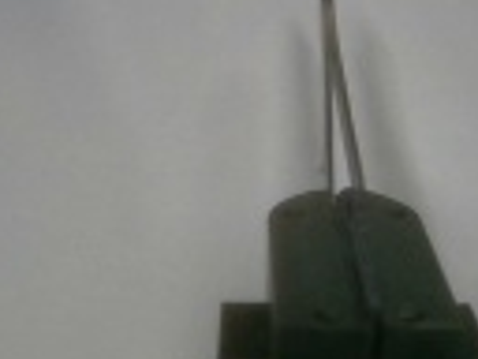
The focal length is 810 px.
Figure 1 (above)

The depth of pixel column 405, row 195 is 13.8 cm.
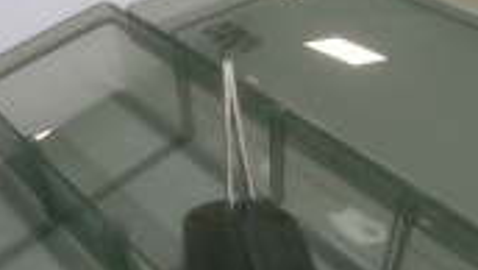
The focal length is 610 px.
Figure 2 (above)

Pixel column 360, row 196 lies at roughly 18.4 cm from the camera.
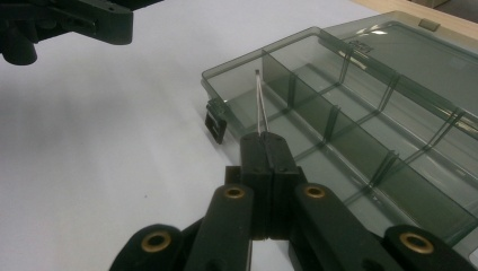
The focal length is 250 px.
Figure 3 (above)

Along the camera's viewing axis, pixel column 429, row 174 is 17.9 cm out.
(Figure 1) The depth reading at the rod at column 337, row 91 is 15.0 cm.
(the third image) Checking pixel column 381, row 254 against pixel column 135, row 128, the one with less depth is pixel column 381, row 254.
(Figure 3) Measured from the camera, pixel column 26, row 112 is 27.4 cm away.
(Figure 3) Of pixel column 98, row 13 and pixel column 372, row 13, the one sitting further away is pixel column 372, row 13.
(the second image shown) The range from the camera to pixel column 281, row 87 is 25.9 cm.
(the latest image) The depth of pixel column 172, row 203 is 18.9 cm.
